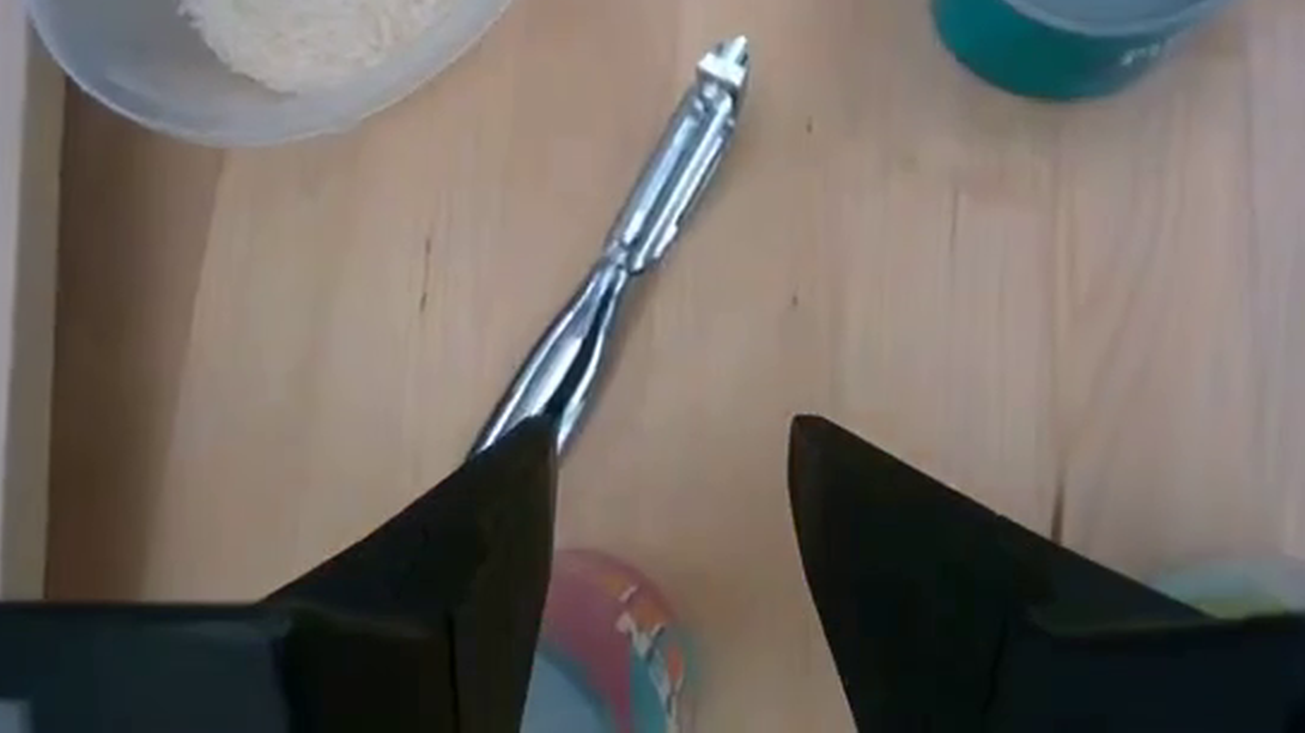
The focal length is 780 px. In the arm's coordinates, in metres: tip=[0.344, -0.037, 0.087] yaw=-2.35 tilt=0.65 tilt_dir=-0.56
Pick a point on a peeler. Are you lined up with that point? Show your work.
Peeler: at (628, 252)
Spot straight below the gripper: (699, 485)
Offset right in the image ≈ -0.016 m
Offset up in the image ≈ 0.059 m
Image right, in the arm's axes = (cos(yaw), sin(yaw)) = (cos(-2.35), sin(-2.35)) = (-0.703, -0.711)
Image up, in the arm's axes = (-sin(yaw), cos(yaw)) = (0.711, -0.703)
Move = offset right · image right + offset up · image up = -0.016 · (-0.703, -0.711) + 0.059 · (0.711, -0.703) = (0.053, -0.030) m
Target = tip + move = (0.344, -0.037) + (0.053, -0.030) = (0.397, -0.067) m
Length of the move = √(0.053² + (-0.030)²) = 0.061 m
Lined up (within 0.02 m)? 0.061 ≥ 0.02, so no
